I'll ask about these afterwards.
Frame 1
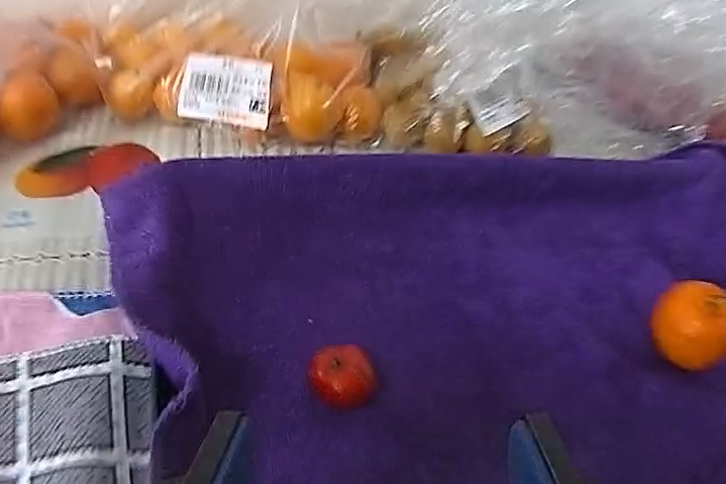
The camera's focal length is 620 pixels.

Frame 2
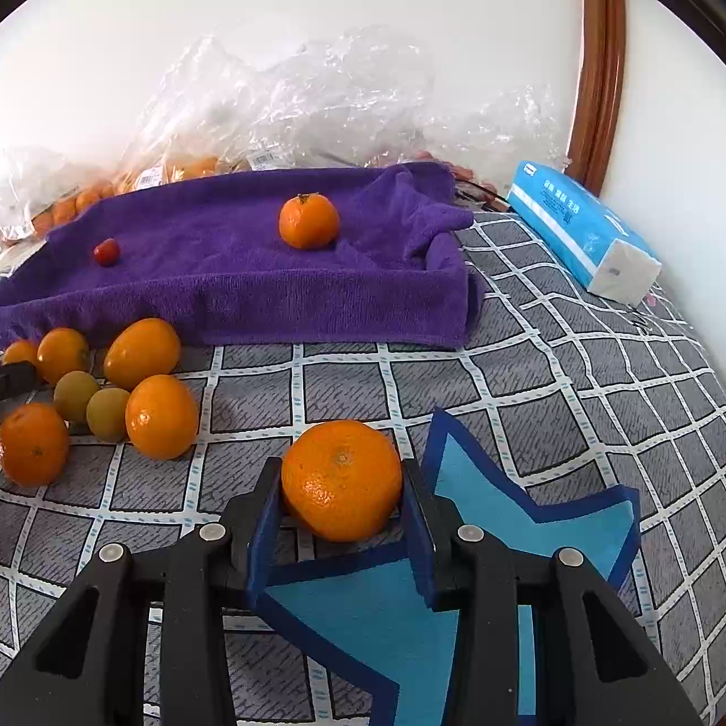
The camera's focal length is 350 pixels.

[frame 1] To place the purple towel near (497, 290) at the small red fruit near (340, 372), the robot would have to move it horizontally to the left in the image.
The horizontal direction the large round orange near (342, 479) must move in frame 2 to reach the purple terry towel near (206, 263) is left.
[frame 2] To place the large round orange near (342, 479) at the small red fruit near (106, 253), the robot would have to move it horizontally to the left in the image.
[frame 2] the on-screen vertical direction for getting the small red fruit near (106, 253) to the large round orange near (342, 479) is down
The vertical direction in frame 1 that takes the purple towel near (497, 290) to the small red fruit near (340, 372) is down.
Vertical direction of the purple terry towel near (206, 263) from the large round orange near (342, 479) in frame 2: up
